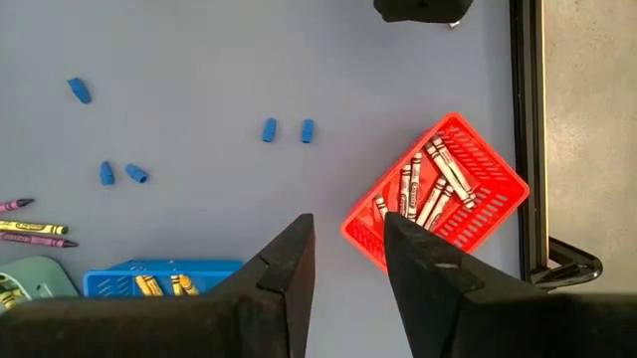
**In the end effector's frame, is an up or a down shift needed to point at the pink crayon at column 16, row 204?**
down

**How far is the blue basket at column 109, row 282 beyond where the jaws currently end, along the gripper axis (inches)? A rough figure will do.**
approx. 7in

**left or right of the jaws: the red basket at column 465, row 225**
right

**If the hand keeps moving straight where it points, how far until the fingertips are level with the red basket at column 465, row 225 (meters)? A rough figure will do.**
approx. 0.20m

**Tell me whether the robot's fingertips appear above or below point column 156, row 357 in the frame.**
above

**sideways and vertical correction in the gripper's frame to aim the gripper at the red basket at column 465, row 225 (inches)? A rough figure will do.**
6in to the right / 4in down

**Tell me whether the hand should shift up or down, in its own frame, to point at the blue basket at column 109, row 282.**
down

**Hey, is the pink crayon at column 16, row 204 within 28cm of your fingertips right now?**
no

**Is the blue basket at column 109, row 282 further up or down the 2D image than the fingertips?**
down

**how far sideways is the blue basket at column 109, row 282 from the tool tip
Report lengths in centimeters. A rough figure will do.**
22cm to the left

